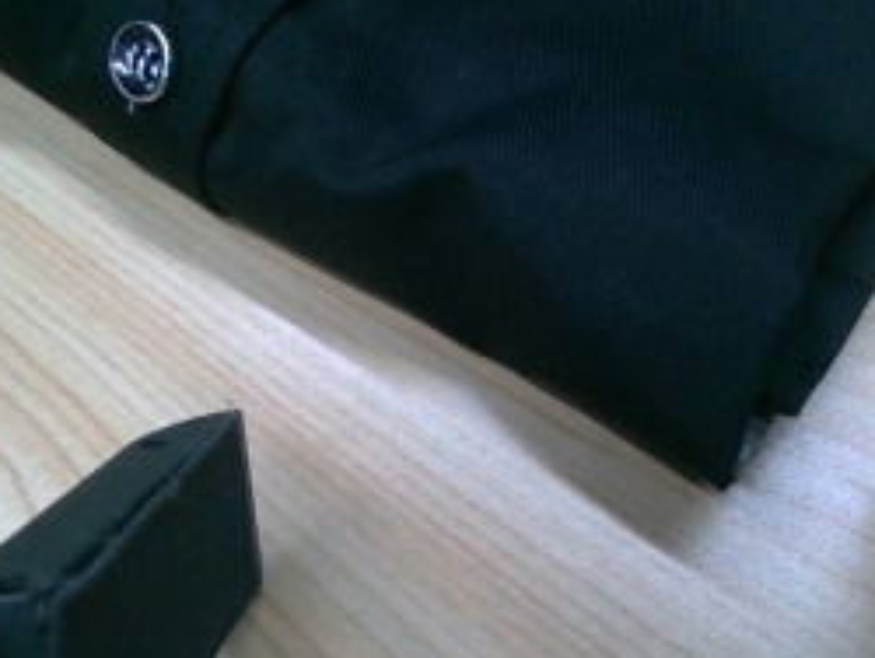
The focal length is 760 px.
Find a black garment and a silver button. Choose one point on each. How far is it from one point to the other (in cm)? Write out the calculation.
Black garment: pixel (593, 152), depth ≈ 10.2 cm
Silver button: pixel (138, 61), depth ≈ 10.8 cm
Difference across the image ≈ 6.6 cm
Depth difference = 10.8 − 10.2 = 0.6 cm
Total distance = √(difference across the image² + depth difference²) = √(6.6² + 0.6²) = 6.6 cm
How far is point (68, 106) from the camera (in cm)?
12.3
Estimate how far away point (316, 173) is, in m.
0.102
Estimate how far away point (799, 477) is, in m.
0.104
